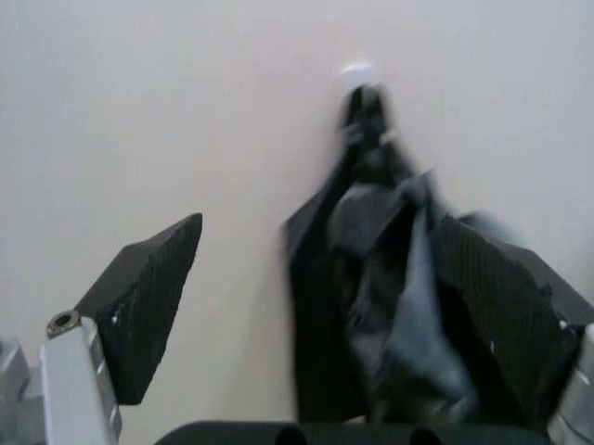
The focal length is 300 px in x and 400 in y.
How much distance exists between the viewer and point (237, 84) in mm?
373

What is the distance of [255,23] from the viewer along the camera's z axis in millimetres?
368

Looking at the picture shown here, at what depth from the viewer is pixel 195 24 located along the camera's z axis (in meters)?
0.356

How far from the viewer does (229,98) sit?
374 mm

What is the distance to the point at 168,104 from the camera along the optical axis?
361 millimetres
